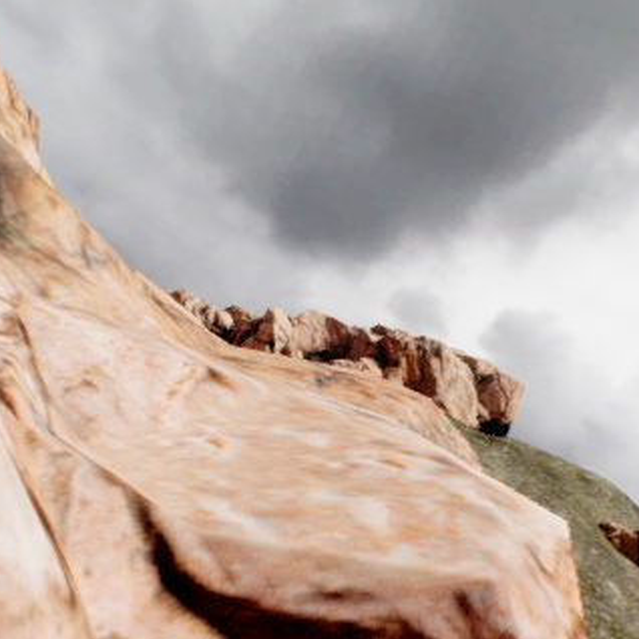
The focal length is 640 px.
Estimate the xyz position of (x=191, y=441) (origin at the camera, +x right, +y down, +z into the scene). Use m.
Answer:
(-1.78, 1.75, 8.76)

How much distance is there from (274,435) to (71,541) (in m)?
4.52

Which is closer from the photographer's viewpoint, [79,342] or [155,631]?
[155,631]

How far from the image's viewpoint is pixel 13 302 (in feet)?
29.5

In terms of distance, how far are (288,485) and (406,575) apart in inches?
82.4

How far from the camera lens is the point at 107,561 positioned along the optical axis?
18.0ft

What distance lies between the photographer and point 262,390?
1176 centimetres

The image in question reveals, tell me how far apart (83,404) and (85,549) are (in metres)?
3.28

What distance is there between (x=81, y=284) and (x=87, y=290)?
0.17m

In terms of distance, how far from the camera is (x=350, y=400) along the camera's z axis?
14857 millimetres

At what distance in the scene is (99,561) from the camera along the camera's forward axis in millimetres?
5427

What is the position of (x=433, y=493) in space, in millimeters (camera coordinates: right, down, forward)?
(1399, 2197, 7741)

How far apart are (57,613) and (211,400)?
7.17 m

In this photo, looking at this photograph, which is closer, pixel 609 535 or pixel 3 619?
pixel 3 619

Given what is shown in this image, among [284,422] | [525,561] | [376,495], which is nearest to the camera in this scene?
[525,561]

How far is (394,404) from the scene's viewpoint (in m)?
15.5

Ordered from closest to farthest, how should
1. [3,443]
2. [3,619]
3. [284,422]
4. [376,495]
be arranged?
[3,619]
[3,443]
[376,495]
[284,422]

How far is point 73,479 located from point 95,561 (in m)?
0.78

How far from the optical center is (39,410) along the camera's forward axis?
671 cm

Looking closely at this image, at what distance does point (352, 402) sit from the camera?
14.7m

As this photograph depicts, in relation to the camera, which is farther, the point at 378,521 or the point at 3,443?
the point at 378,521

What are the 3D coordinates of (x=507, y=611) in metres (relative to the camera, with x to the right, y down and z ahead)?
(1.80, 2.83, 5.84)

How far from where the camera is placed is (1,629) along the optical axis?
9.45 ft
